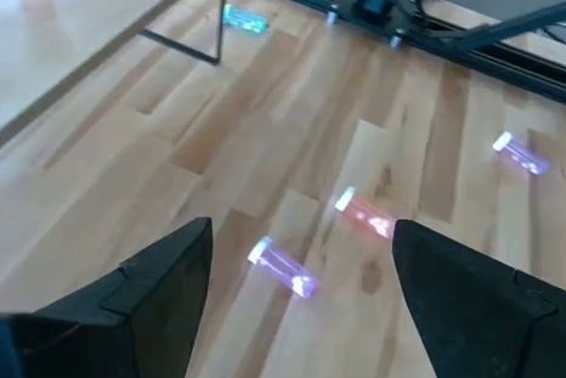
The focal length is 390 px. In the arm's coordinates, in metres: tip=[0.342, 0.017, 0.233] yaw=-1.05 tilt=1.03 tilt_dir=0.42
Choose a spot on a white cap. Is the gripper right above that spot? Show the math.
White cap: pixel (260, 247)
Where the gripper would land: below the image
Offset right in the image ≈ 0.011 m
Offset up in the image ≈ 0.112 m
Image right, in the arm's axes = (cos(yaw), sin(yaw)) = (cos(-1.05), sin(-1.05)) = (0.498, -0.867)
Image up, in the arm's axes = (-sin(yaw), cos(yaw)) = (0.867, 0.498)
Move = offset right * image right + offset up * image up = 0.011 * (0.498, -0.867) + 0.112 * (0.867, 0.498) = (0.103, 0.046) m
Target = tip + move = (0.342, 0.017) + (0.103, 0.046) = (0.445, 0.063) m
Distance to move = sqrt(0.103^2 + 0.046^2) = 0.113 m
Lined up (within 0.02 m)? 0.113 >= 0.02, so no
